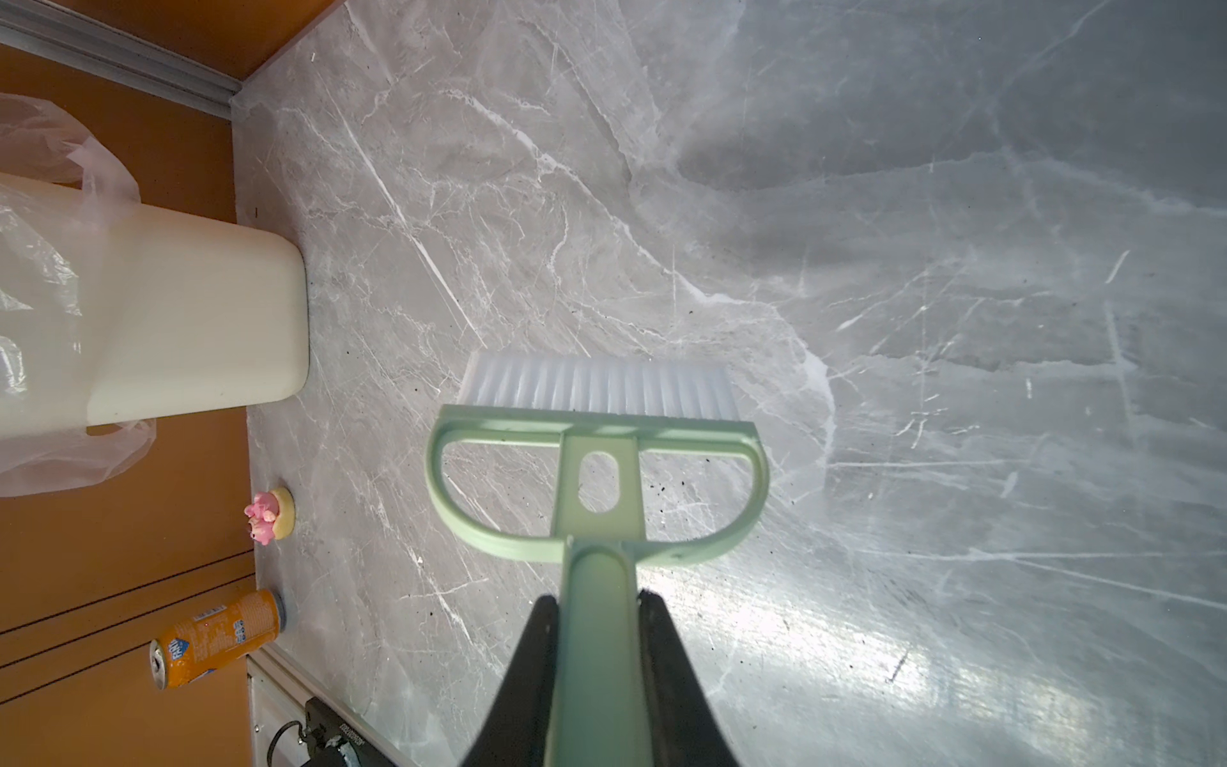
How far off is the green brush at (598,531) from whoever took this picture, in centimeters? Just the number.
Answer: 10.7
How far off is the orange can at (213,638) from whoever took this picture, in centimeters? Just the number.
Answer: 50.7
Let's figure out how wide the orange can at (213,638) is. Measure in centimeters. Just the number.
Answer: 6.2
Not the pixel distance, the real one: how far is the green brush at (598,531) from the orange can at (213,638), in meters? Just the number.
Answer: 0.658
